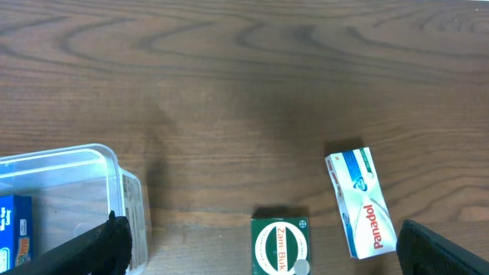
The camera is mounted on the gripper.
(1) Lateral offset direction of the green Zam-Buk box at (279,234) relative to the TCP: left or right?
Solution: The green Zam-Buk box at (279,234)? right.
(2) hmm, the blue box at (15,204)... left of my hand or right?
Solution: The blue box at (15,204)? left.
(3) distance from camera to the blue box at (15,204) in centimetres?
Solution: Roughly 27.1 centimeters from the viewpoint.
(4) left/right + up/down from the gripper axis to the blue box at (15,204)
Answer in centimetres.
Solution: The sideways and vertical offset from the gripper's axis to the blue box at (15,204) is 25.2 centimeters to the left and 10.0 centimeters down.
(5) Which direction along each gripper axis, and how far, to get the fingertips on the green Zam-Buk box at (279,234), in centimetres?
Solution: It's 1.6 centimeters to the right, 14.0 centimeters down and 15.0 centimeters forward in the gripper's frame.
